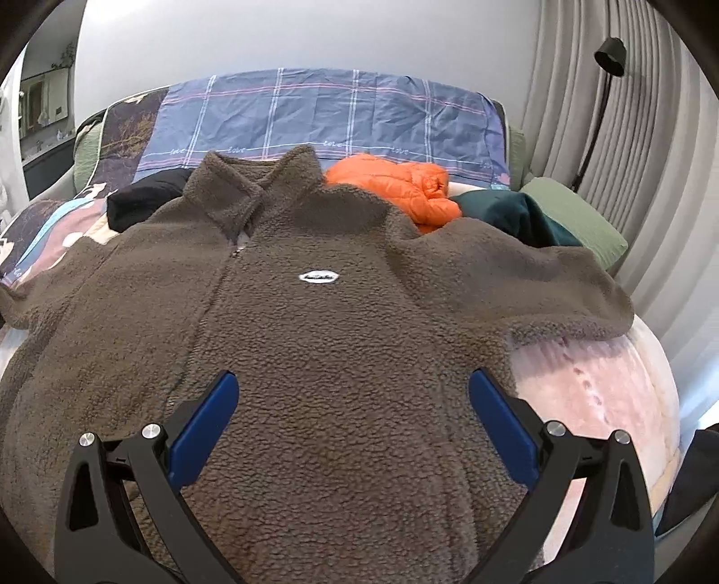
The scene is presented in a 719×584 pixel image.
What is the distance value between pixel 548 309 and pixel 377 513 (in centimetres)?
29.6

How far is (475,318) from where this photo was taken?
26.9 centimetres

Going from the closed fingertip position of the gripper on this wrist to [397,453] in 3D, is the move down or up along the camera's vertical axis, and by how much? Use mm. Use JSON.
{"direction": "down", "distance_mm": 68}

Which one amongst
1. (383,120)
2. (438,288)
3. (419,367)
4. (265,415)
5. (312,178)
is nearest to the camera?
(265,415)

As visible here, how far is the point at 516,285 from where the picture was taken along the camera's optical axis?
31.3 centimetres

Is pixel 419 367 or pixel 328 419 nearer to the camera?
pixel 328 419

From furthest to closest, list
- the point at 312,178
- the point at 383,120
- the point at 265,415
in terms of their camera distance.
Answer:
the point at 383,120, the point at 312,178, the point at 265,415

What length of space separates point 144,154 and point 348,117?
0.884 m

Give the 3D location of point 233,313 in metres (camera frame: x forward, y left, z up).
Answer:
(0.264, 0.125, -0.018)

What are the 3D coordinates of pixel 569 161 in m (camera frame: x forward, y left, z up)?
(0.891, -0.997, 0.623)

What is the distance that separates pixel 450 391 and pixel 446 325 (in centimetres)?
7.4

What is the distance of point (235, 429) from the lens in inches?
6.69

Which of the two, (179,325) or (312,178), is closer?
(179,325)

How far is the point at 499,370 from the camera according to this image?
203mm

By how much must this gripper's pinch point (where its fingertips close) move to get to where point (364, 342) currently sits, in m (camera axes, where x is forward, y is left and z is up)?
(0.115, -0.007, -0.006)

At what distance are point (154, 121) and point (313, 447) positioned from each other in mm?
1383

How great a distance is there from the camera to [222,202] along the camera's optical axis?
0.364 m

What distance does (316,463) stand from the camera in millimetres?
155

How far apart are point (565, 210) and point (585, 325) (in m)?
0.841

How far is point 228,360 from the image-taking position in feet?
0.719

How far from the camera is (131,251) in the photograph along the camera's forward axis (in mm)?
305

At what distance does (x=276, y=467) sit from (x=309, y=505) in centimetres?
3.5

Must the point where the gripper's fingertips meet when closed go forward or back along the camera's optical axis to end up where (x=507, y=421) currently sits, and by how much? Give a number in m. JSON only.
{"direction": "back", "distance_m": 0.055}

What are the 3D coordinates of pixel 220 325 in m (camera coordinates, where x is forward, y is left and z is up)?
(0.249, 0.133, -0.030)

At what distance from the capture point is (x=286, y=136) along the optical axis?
915 mm

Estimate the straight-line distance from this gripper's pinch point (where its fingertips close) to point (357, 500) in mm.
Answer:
87

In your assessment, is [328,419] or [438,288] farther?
[438,288]
